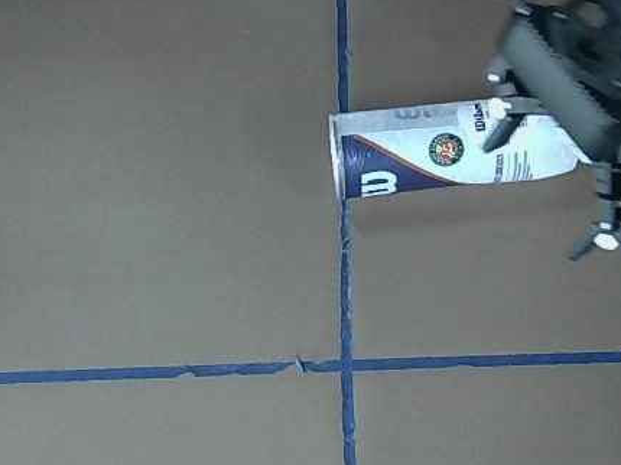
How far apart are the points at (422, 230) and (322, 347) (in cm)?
13.8
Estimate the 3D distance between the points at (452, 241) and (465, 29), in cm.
22.8
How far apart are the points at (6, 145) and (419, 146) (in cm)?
38.0
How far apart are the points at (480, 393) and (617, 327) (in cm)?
13.4
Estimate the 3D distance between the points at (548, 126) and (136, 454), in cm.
43.4
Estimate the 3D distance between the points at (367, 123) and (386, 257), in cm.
11.9
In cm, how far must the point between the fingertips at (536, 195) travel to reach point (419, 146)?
20.7
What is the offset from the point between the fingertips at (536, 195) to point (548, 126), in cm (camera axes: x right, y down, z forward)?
3.4, -6.9, 19.9
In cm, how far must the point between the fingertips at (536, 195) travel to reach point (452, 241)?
23.6
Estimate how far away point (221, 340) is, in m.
0.841
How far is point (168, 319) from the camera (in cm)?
84.3
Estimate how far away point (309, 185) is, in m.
0.898
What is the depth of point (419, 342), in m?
0.844
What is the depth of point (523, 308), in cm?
85.8
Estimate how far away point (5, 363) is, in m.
0.820
